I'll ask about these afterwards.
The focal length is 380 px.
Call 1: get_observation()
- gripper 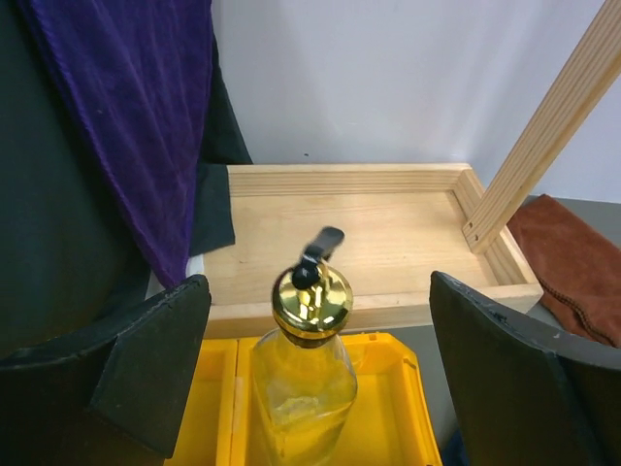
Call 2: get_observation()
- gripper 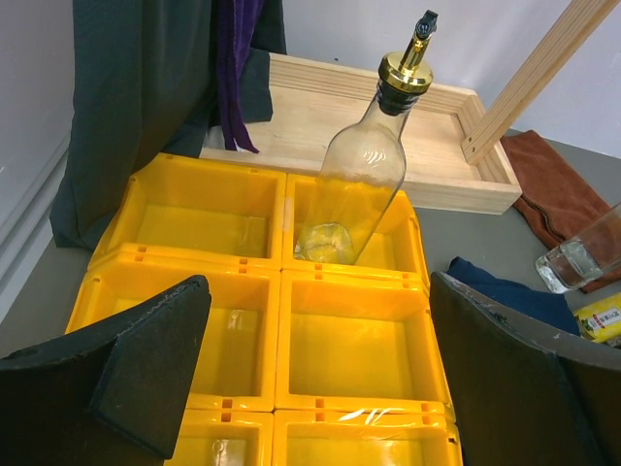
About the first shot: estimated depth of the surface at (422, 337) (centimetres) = 44
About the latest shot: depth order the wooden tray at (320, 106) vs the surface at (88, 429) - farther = wooden tray at (320, 106)
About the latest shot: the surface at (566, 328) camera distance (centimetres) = 45
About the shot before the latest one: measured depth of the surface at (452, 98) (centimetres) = 51
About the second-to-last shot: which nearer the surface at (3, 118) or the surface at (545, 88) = surface at (3, 118)
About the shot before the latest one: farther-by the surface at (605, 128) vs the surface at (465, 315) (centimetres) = 42
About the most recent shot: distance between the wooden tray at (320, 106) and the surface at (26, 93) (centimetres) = 39
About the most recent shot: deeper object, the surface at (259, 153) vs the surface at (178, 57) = surface at (259, 153)
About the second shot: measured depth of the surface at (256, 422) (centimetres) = 27
